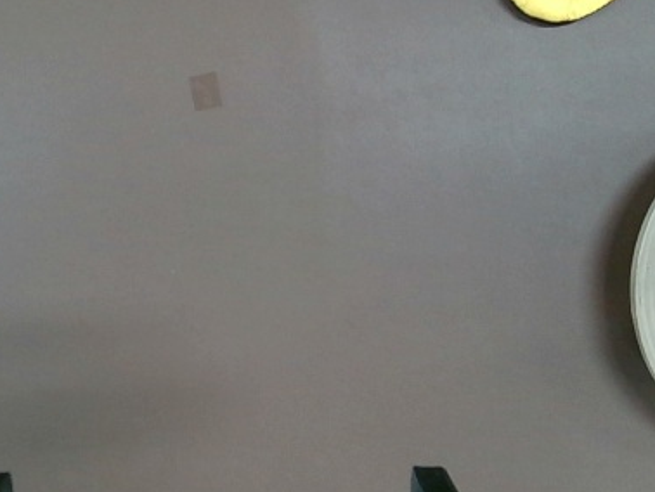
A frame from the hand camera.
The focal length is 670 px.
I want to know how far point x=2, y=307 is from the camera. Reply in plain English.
Close to 22.1 in.
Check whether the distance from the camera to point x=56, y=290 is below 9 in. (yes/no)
No
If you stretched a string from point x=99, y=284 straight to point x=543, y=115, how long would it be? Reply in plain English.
My estimate is 16.2 in.
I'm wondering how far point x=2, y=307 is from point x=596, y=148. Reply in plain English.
roughly 21.2 in
